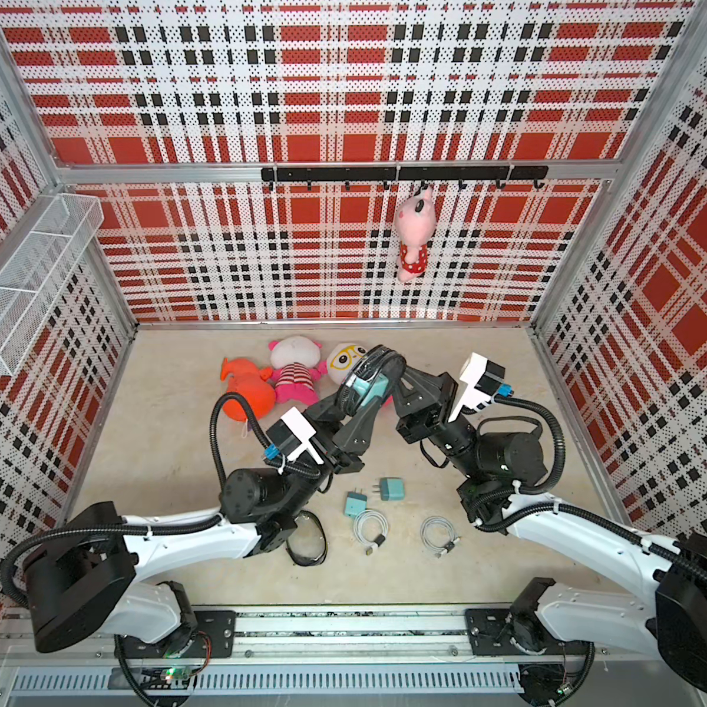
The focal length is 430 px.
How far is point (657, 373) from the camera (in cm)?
85.3
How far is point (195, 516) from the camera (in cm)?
52.8
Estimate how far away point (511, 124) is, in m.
0.858
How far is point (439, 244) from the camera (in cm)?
109.6
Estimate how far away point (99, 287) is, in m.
1.116
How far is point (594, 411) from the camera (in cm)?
104.3
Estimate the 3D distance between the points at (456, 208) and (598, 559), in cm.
79.0
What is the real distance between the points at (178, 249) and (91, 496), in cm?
61.4
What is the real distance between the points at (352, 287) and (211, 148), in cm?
50.6
